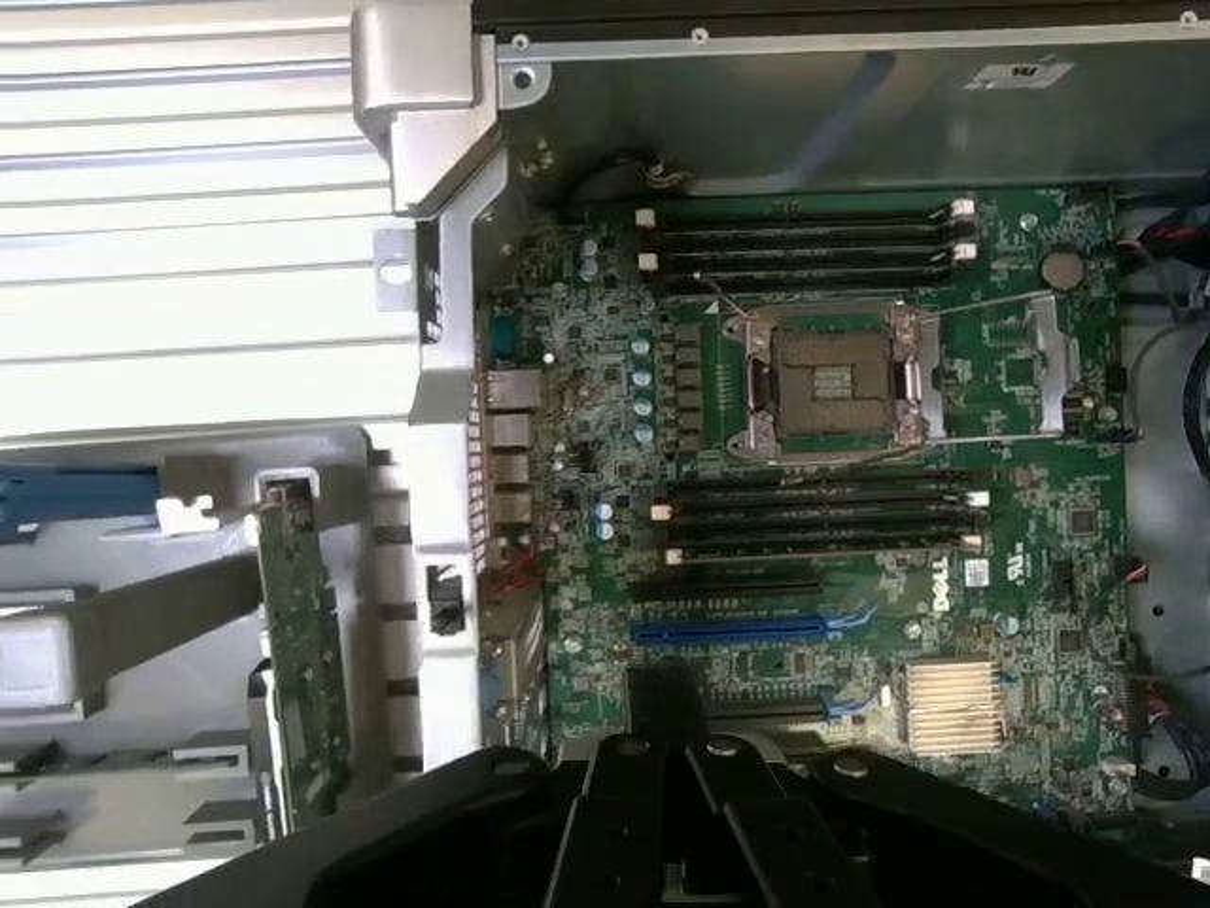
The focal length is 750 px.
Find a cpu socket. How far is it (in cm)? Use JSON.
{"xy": [838, 373], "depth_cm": 35.4}
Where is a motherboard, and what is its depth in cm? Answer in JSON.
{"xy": [808, 434], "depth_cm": 35.3}
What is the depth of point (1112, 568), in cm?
35.5
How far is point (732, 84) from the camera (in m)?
0.232
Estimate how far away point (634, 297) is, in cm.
35.5
